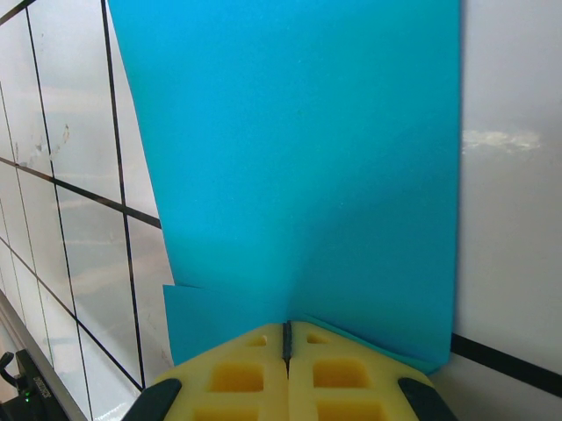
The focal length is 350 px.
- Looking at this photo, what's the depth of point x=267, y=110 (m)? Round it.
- 0.09 m.
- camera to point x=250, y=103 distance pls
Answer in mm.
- 88 mm.
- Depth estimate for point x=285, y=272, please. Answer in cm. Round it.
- 9 cm.
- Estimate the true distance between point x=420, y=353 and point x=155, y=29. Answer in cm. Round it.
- 12 cm.
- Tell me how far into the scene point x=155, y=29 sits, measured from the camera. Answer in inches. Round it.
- 4 in.
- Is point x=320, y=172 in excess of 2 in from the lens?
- Yep.
